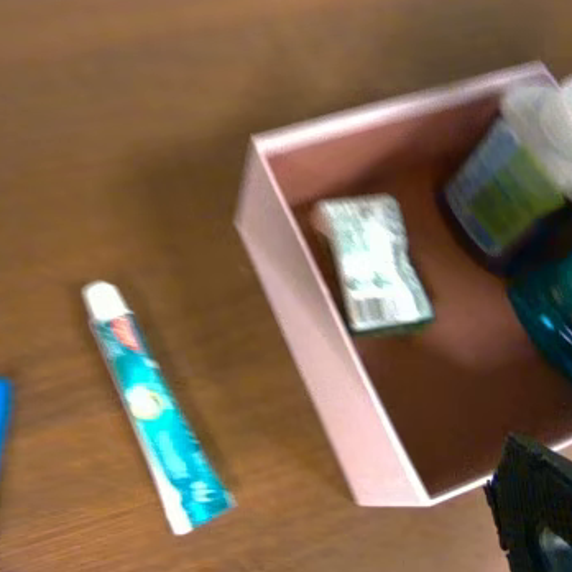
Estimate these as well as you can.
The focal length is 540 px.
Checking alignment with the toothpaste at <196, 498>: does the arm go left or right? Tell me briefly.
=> The toothpaste at <196, 498> lies to the gripper's left.
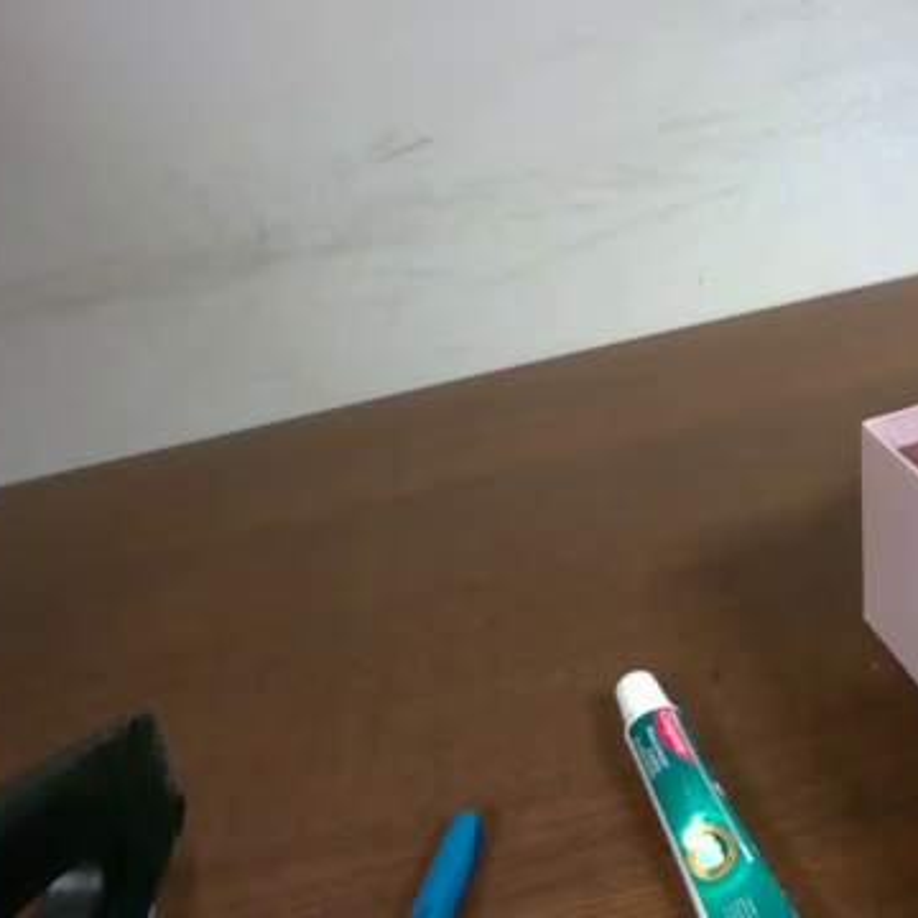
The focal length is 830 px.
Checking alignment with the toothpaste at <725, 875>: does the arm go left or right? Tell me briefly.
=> The toothpaste at <725, 875> lies to the gripper's right.
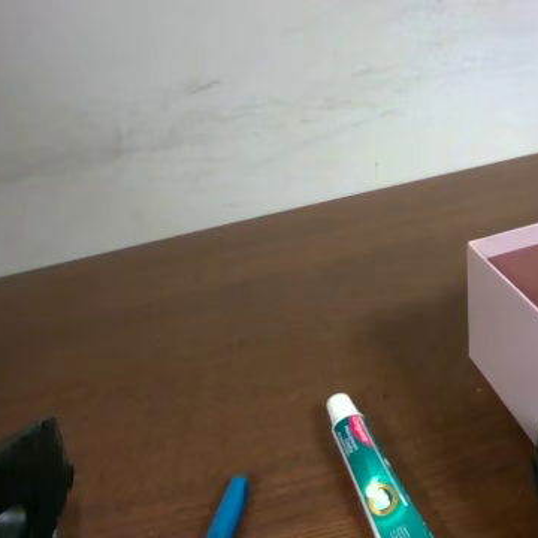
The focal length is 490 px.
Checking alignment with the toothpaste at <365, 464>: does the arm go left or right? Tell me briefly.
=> The toothpaste at <365, 464> lies to the gripper's right.
